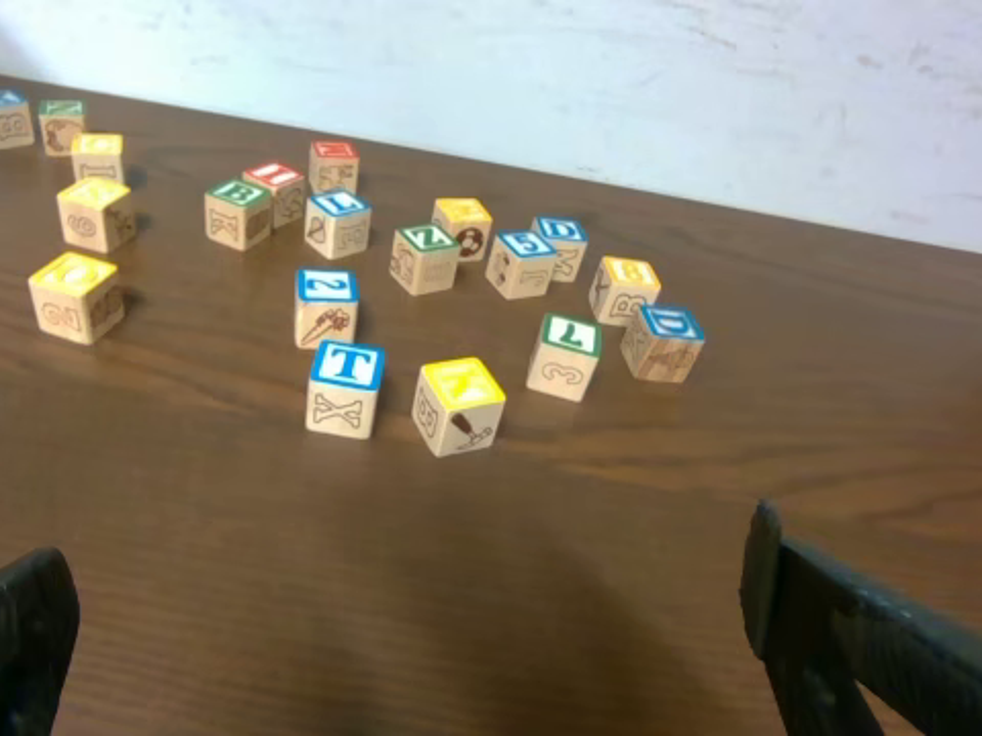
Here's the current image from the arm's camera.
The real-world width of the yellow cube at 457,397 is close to 4.1 cm.
